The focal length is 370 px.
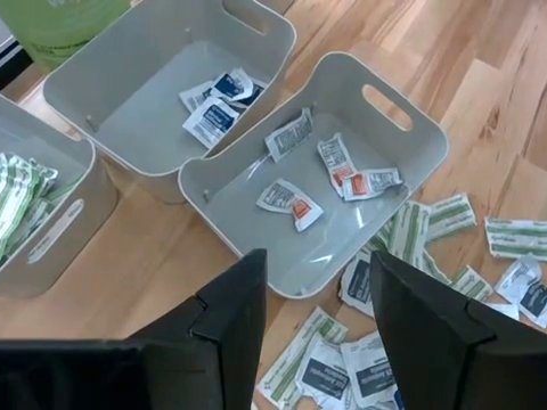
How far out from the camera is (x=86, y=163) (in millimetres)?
340

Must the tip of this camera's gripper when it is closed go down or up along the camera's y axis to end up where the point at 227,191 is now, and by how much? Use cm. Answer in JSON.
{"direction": "up", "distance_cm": 3.2}

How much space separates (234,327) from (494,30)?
1.785 ft

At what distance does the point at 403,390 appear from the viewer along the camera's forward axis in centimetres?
8.1

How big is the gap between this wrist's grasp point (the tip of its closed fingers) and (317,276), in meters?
0.227

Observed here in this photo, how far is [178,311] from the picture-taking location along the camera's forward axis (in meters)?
0.069

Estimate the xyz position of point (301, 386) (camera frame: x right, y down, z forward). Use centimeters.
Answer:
(2.3, 14.8, 29.8)

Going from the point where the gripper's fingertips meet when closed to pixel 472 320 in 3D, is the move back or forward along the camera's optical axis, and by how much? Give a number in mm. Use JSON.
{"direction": "back", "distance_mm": 45}

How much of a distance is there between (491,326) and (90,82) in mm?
366

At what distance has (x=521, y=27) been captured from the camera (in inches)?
18.21

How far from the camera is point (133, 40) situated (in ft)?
1.153

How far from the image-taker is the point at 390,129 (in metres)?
0.346

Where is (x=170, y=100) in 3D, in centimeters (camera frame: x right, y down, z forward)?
(-10.8, -10.9, 39.1)

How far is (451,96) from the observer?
417mm

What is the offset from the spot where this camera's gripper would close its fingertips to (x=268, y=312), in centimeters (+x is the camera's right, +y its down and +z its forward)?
(-1.8, 7.4, 21.1)

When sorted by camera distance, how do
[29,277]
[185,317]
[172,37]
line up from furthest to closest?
[172,37], [29,277], [185,317]

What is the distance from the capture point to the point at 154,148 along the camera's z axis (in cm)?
36.9

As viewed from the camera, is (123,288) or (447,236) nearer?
(123,288)

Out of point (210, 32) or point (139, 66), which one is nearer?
point (139, 66)

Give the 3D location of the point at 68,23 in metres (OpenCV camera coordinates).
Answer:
(-0.164, -0.146, 0.300)

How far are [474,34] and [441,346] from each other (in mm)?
507

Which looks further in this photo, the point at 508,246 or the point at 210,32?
the point at 210,32

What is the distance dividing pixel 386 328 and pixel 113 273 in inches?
11.49

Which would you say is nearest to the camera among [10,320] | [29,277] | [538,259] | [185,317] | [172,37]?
[185,317]

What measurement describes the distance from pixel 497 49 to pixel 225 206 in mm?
390

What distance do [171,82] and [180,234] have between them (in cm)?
16.9

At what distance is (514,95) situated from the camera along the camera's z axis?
0.422 metres
